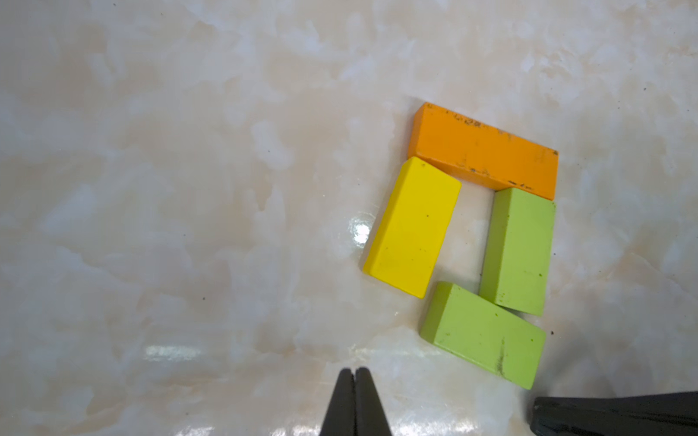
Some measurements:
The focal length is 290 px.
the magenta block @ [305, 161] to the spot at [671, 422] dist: no magenta block in view
estimated depth of the lime green block @ [517, 250]: 15.1 centimetres
the spot at [343, 224]-the spot at [608, 12] closer to camera: the spot at [343, 224]
distance from camera to the short yellow block: 14.0 centimetres
the spot at [295, 368] depth: 13.6 centimetres
